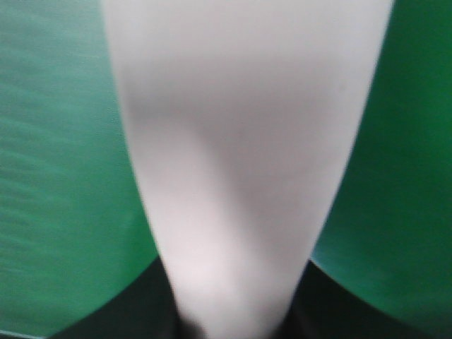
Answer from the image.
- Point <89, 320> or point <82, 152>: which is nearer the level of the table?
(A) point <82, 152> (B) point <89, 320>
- A
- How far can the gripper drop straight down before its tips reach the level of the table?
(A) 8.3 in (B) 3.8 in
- B
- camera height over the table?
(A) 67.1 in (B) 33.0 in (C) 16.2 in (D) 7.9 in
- D
